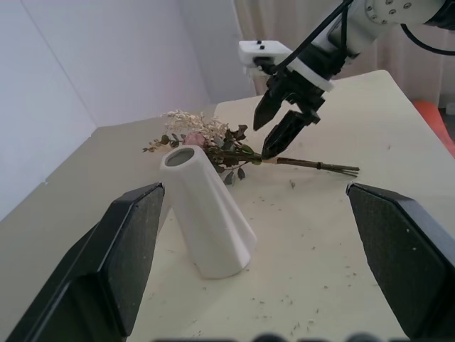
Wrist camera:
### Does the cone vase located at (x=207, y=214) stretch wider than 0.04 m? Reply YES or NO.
YES

